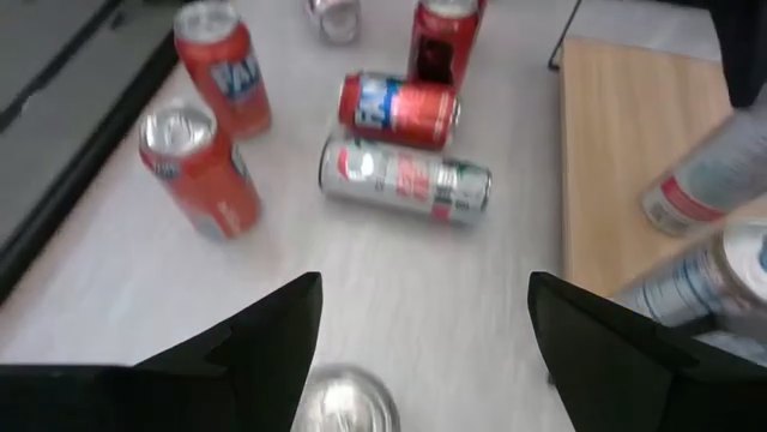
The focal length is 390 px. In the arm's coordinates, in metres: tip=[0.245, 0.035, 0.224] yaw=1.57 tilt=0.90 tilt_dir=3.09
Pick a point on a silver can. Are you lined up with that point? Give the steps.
Silver can: at (348, 402)
Going straight down, the gripper lands at: (382, 398)
Gap right in the image ≈ -0.023 m
Gap up in the image ≈ -0.017 m
Image right, in the arm's axes = (cos(yaw), sin(yaw)) = (cos(1.57), sin(1.57)) = (0.001, 1.000)
Image up, in the arm's axes = (-sin(yaw), cos(yaw)) = (-1.000, 0.001)
Move = gap right * image right + gap up * image up = -0.023 * (0.001, 1.000) + (-0.017) * (-1.000, 0.001) = (0.017, -0.023) m
Goal = tip + move = (0.245, 0.035) + (0.017, -0.023) = (0.262, 0.012) m
Length of the move = sqrt(0.017^2 + (-0.023)^2) = 0.029 m
Lined up (within 0.02 m)? 0.029 >= 0.02, so no
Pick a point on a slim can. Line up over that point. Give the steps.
Slim can: at (211, 34)
Going straight down, the gripper lands at: (382, 398)
Gap right in the image ≈ -0.155 m
Gap up in the image ≈ 0.266 m
Image right, in the arm's axes = (cos(yaw), sin(yaw)) = (cos(1.57), sin(1.57)) = (0.001, 1.000)
Image up, in the arm's axes = (-sin(yaw), cos(yaw)) = (-1.000, 0.001)
Move = gap right * image right + gap up * image up = -0.155 * (0.001, 1.000) + 0.266 * (-1.000, 0.001) = (-0.266, -0.155) m
Goal = tip + move = (0.245, 0.035) + (-0.266, -0.155) = (-0.021, -0.120) m
Length of the move = sqrt((-0.266)^2 + (-0.155)^2) = 0.308 m
Lined up before moving (within 0.02 m)? 0.308 >= 0.02, so no
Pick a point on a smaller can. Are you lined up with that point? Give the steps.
Smaller can: at (398, 112)
Going straight down, the gripper lands at: (382, 398)
Gap right in the image ≈ 0.010 m
Gap up in the image ≈ 0.253 m
Image right, in the arm's axes = (cos(yaw), sin(yaw)) = (cos(1.57), sin(1.57)) = (0.001, 1.000)
Image up, in the arm's axes = (-sin(yaw), cos(yaw)) = (-1.000, 0.001)
Move = gap right * image right + gap up * image up = 0.010 * (0.001, 1.000) + 0.253 * (-1.000, 0.001) = (-0.253, 0.010) m
Goal = tip + move = (0.245, 0.035) + (-0.253, 0.010) = (-0.008, 0.045) m
Length of the move = sqrt((-0.253)^2 + 0.010^2) = 0.253 m
Lined up (within 0.02 m)? 0.253 >= 0.02, so no
